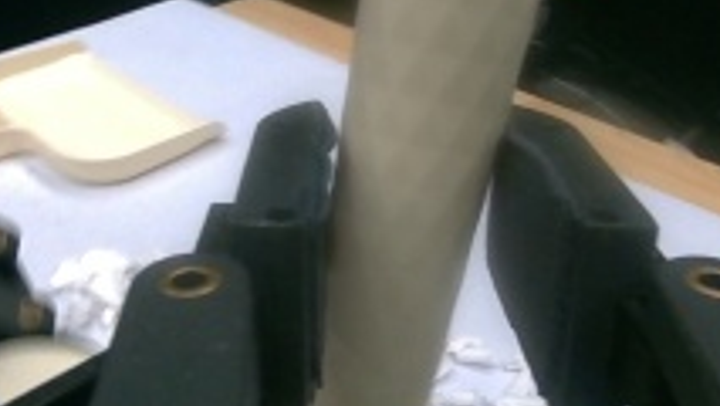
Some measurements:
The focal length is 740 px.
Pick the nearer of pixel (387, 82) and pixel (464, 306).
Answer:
pixel (387, 82)
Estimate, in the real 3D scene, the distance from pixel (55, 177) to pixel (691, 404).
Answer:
42.3cm
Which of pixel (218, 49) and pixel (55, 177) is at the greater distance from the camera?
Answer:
pixel (218, 49)
